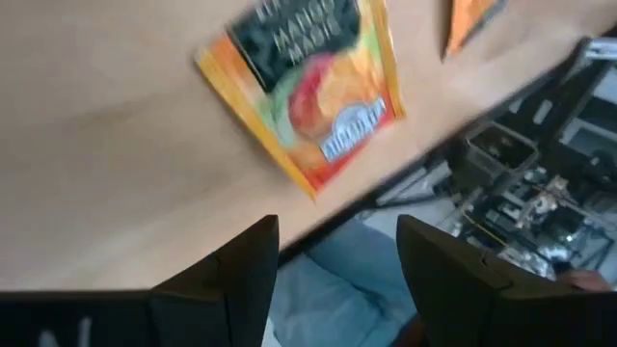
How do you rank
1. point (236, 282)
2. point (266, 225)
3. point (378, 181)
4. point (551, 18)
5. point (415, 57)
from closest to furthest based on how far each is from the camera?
1. point (236, 282)
2. point (266, 225)
3. point (415, 57)
4. point (378, 181)
5. point (551, 18)

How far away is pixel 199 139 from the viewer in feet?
0.311

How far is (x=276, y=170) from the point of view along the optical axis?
127 millimetres

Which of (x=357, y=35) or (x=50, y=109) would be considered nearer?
(x=50, y=109)

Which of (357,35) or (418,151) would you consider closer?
(357,35)

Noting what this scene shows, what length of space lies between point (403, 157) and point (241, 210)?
0.124 m

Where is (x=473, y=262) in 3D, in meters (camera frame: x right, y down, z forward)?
(0.037, 0.019, 0.070)

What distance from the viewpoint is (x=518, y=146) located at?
23.6cm

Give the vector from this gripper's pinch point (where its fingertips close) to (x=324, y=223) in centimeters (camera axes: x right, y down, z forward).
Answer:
(-0.2, 0.9, 7.6)

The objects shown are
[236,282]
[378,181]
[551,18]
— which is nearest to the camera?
[236,282]

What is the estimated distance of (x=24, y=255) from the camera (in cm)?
8.0

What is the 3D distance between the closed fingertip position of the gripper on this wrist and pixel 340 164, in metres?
0.032

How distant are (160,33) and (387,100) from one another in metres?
0.091

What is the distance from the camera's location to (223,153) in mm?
104

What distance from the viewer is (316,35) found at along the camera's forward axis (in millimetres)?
98

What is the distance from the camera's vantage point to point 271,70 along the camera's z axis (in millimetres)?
95

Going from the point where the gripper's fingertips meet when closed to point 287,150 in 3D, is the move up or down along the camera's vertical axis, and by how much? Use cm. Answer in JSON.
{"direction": "up", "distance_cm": 2.8}

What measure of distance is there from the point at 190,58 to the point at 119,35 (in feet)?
0.054

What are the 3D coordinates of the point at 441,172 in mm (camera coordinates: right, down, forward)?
(96, -3, 231)

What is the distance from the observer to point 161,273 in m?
0.119

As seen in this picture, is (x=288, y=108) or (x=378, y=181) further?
(x=378, y=181)

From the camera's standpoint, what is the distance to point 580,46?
0.358 m

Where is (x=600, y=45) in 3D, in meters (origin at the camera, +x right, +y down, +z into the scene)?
(0.378, -0.171, 0.405)

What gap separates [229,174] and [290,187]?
3.6 cm

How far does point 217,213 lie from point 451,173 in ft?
0.582

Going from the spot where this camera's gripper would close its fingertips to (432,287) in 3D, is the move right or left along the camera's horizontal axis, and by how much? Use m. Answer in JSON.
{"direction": "right", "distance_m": 0.022}

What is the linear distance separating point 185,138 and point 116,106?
21mm
